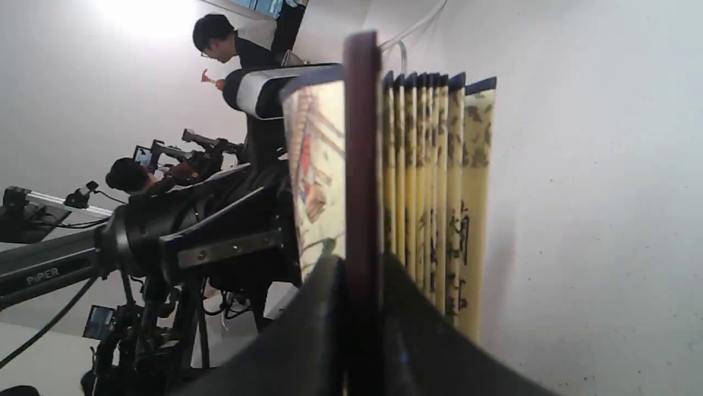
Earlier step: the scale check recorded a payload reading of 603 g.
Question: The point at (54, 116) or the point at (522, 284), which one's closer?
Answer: point at (522, 284)

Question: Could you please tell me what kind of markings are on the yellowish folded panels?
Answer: The yellowish panels are marked with dark, brush-style written characters.

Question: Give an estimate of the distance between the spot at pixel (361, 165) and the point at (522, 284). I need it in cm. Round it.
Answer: 23

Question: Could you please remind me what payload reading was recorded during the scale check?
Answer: The recorded payload reading was 603 g.

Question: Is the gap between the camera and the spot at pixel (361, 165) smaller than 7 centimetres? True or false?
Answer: false

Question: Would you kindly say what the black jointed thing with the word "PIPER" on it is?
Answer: It is a robot arm.

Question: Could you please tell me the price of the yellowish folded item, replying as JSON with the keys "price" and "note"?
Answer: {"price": null, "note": "The price can't be told from the photo."}

